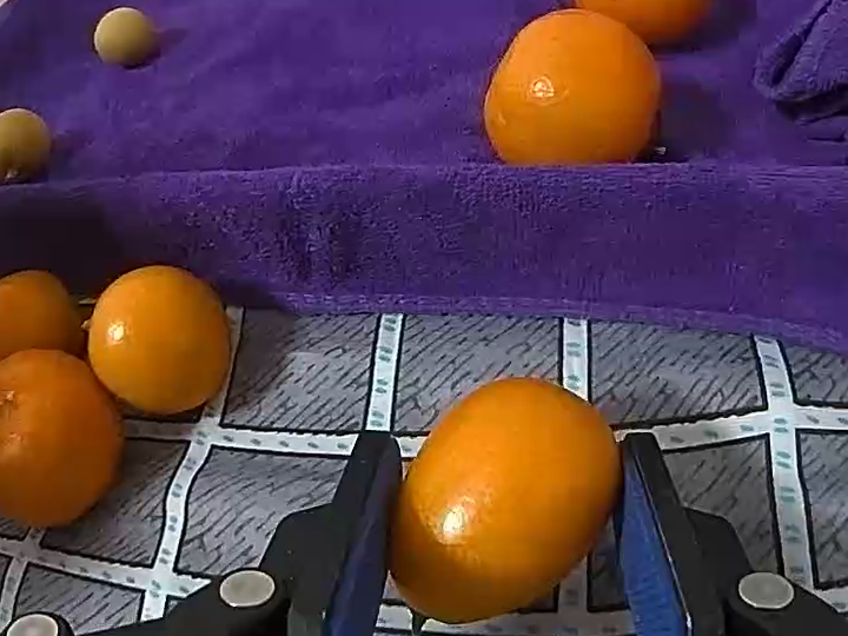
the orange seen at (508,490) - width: 1.2 in
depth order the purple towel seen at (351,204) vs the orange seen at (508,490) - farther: The purple towel
